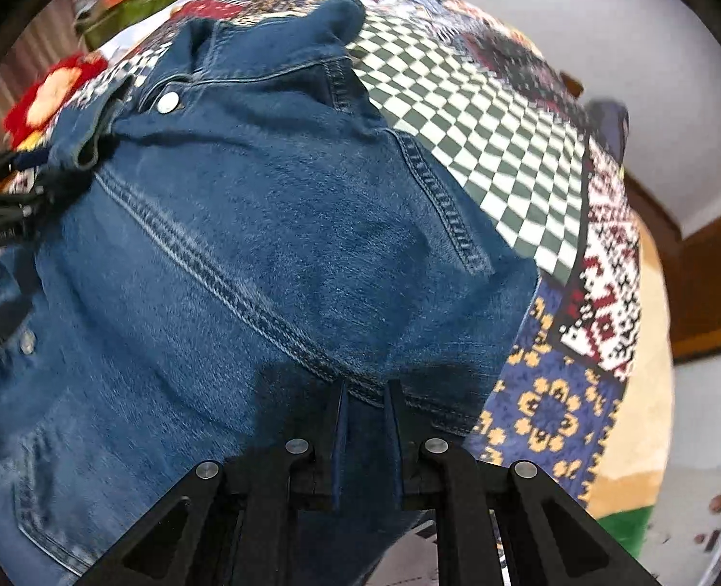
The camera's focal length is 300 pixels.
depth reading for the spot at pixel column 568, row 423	5.0 in
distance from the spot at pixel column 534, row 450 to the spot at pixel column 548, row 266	4.4 in
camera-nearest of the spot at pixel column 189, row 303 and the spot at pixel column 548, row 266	the spot at pixel column 189, row 303
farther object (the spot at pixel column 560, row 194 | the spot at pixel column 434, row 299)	the spot at pixel column 560, row 194
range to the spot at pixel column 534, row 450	4.8 in
